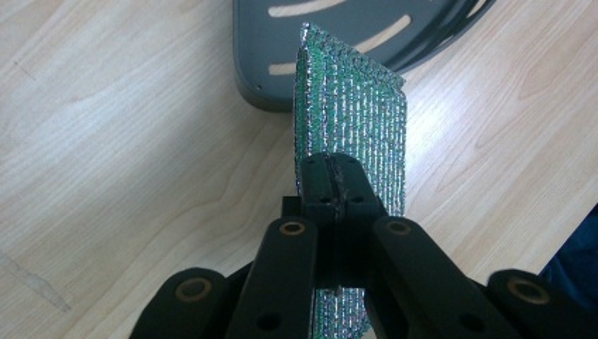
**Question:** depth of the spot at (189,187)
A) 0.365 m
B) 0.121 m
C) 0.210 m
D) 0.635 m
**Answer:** C

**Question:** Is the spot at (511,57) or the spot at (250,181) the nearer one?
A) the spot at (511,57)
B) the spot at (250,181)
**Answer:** B

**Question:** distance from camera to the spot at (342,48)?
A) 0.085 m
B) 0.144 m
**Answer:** B

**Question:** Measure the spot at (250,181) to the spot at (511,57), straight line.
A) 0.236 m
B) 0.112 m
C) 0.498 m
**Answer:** A

